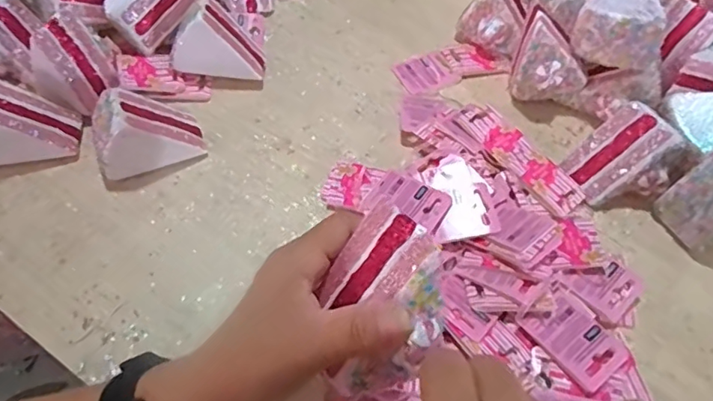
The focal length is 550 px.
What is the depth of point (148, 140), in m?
0.447
